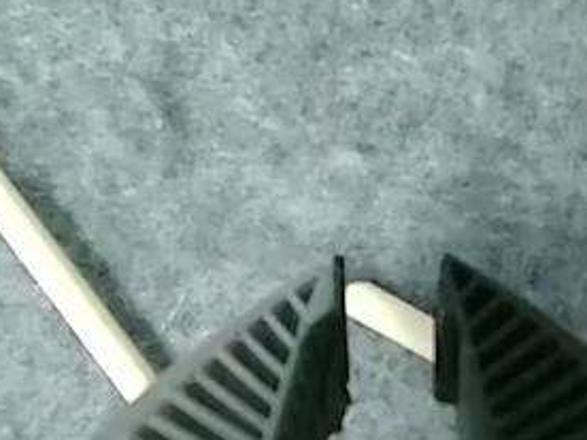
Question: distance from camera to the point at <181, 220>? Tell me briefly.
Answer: Measured from the camera, the point at <181, 220> is 5.9 inches away.

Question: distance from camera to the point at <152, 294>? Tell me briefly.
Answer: Measured from the camera, the point at <152, 294> is 6.0 inches away.

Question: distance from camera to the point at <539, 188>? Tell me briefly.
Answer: Measured from the camera, the point at <539, 188> is 5.4 inches away.

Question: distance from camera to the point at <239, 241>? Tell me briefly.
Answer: Measured from the camera, the point at <239, 241> is 5.9 inches away.

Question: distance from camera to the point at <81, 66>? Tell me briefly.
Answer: Measured from the camera, the point at <81, 66> is 6.0 inches away.

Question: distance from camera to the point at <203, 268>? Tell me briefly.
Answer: Measured from the camera, the point at <203, 268> is 5.9 inches away.

